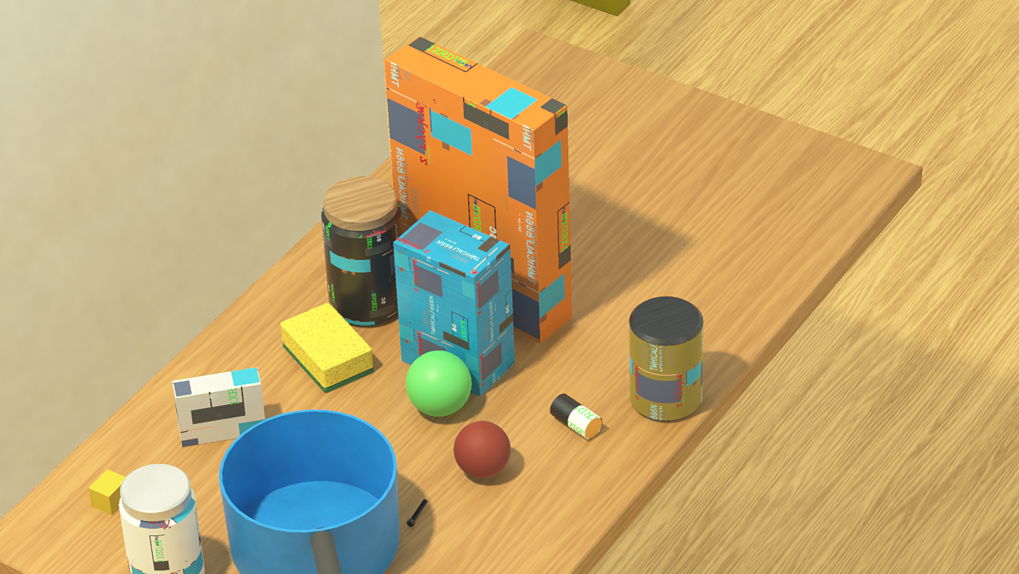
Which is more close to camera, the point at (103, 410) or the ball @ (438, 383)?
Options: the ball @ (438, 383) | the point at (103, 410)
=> the ball @ (438, 383)
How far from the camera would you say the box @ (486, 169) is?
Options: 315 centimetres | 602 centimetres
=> 315 centimetres
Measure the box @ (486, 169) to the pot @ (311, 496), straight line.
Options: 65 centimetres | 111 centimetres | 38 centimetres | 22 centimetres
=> 38 centimetres
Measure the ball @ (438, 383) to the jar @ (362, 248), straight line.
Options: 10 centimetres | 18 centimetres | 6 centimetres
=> 18 centimetres
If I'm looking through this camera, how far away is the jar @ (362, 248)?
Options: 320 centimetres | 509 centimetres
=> 320 centimetres
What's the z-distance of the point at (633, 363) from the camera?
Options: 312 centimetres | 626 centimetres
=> 312 centimetres
